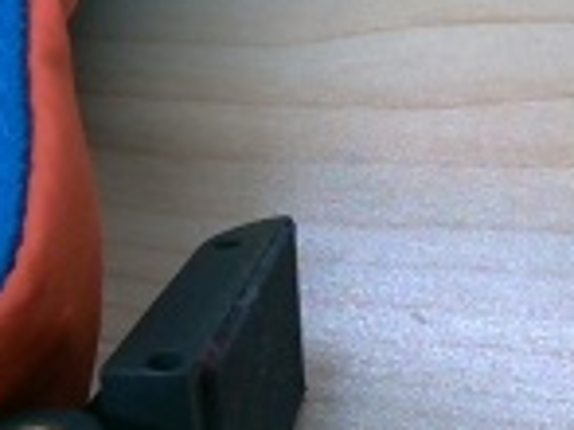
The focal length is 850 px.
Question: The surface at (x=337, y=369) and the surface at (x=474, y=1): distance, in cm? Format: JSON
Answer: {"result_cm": 6.9}

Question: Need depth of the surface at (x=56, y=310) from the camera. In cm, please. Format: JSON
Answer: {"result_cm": 8.3}

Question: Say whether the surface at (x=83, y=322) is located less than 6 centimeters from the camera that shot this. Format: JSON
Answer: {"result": false}

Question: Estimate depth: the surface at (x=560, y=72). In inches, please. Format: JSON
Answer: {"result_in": 5.3}

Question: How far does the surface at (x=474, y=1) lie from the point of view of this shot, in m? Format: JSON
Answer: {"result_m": 0.145}

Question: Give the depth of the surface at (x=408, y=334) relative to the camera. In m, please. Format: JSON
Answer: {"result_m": 0.118}

